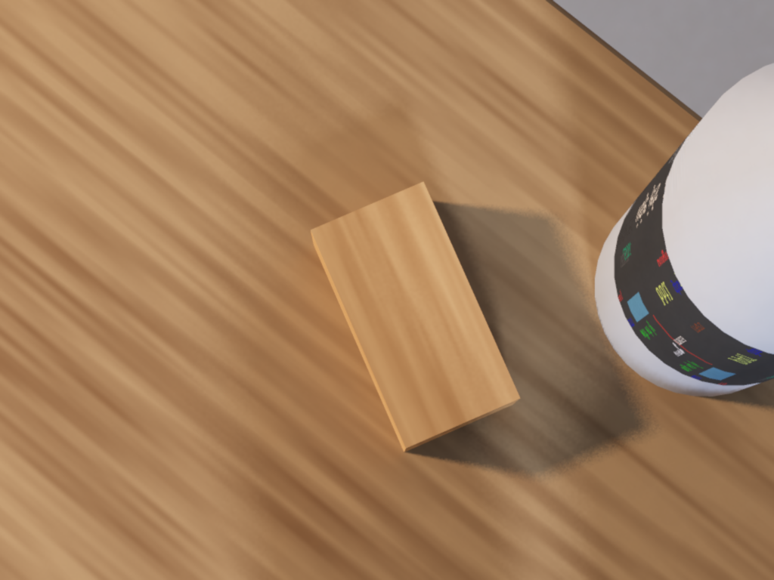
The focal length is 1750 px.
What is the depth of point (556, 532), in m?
0.478
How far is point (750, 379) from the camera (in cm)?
42.5
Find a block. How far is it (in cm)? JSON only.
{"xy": [414, 316], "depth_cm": 45.9}
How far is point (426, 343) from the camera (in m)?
0.458
